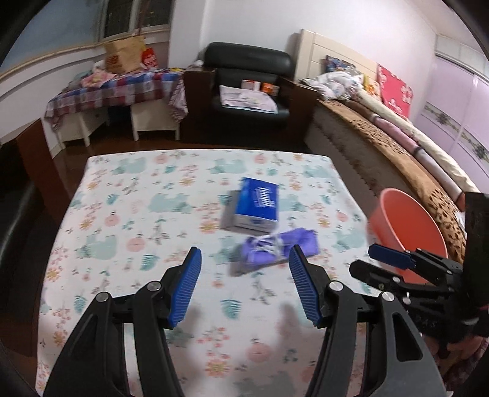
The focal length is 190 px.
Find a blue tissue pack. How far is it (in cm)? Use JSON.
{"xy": [257, 207], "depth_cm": 23.3}
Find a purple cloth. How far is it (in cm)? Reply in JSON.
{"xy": [265, 250], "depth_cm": 19.9}
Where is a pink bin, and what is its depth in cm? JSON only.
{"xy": [401, 223], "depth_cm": 33.7}
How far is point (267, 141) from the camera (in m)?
1.306
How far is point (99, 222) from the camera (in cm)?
20.2
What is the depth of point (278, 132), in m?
1.267
